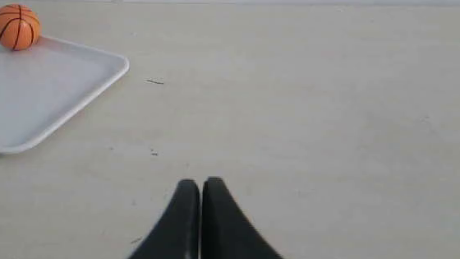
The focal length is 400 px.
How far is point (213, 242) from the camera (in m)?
0.091
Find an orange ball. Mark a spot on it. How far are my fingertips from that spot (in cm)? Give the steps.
Where the fingertips would meet: at (199, 208), depth ≈ 12.0 cm
Orange ball: at (16, 27), depth ≈ 51.9 cm
Ahead = object depth - fingertip depth = 51.9 - 12.0 = 39.9 cm
Right of the fingertips ≈ -23.5 cm
Down from the fingertips ≈ -12.5 cm
Distance = √(ahead² + right² + down²) = √(39.9² + (-23.5)² + (-12.5)²) = 48.0 cm
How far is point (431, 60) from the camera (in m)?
0.515
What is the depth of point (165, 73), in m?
0.501
